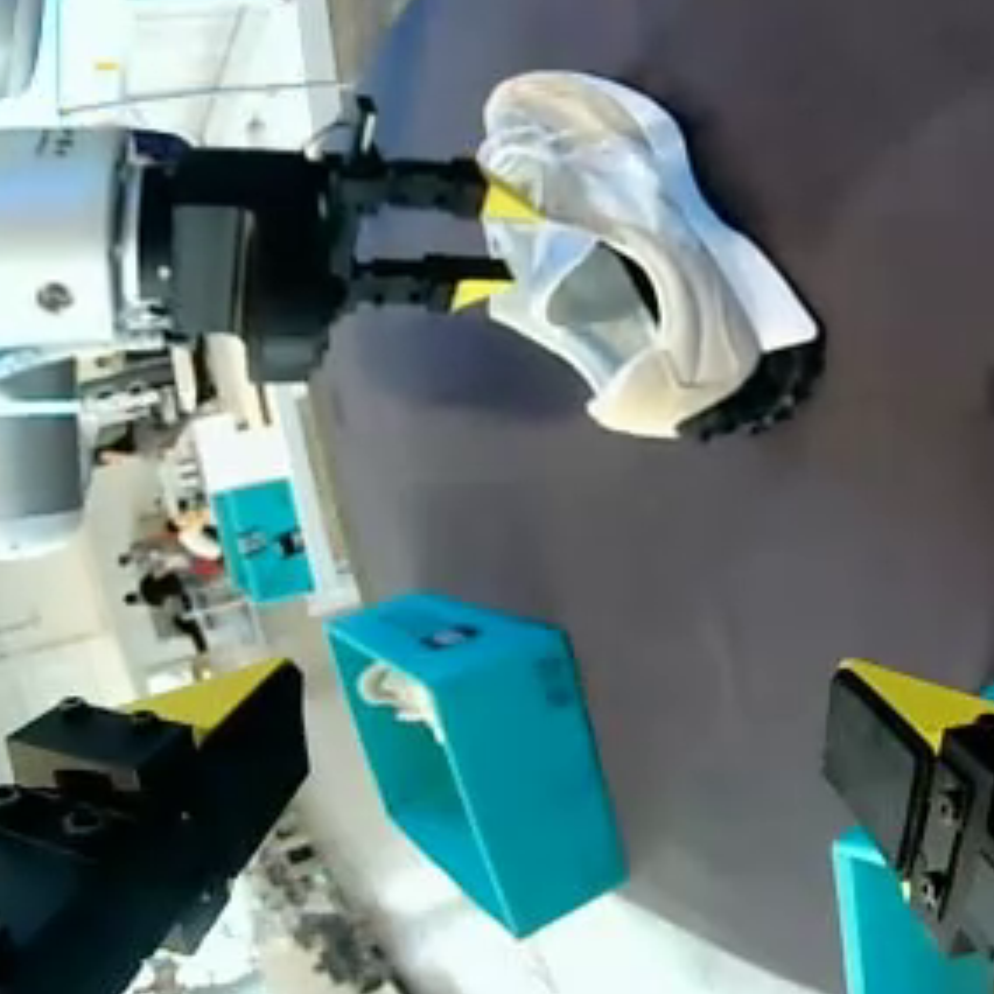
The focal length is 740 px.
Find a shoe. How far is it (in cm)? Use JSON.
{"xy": [659, 253], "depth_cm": 36.0}
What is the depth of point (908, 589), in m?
0.352
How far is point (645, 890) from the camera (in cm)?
62.2
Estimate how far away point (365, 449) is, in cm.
100.7
